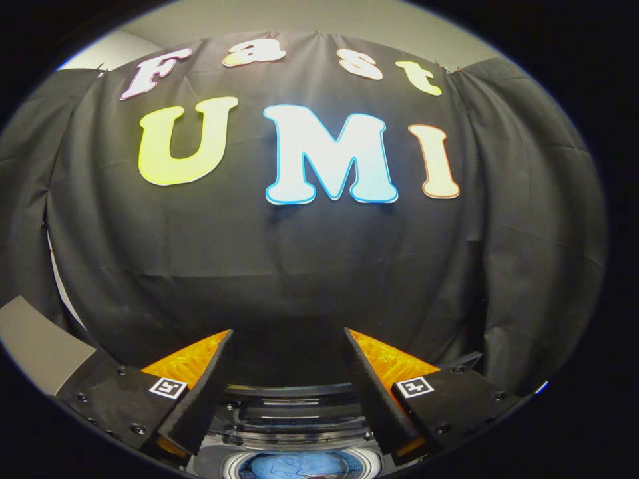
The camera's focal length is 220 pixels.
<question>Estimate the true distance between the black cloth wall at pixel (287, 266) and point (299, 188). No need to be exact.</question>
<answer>~8 inches</answer>
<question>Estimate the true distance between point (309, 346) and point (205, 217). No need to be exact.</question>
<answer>~20 inches</answer>
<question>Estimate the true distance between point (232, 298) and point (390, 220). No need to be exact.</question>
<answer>~19 inches</answer>
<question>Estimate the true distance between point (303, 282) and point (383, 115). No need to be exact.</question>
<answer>~24 inches</answer>
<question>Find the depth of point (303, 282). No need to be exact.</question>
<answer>~21 inches</answer>
